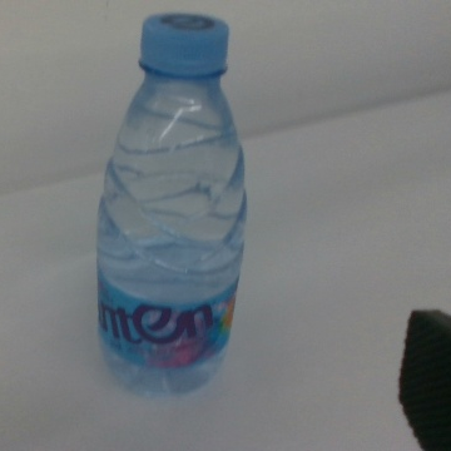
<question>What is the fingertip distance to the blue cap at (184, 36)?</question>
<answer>Approximately 12 centimetres.</answer>
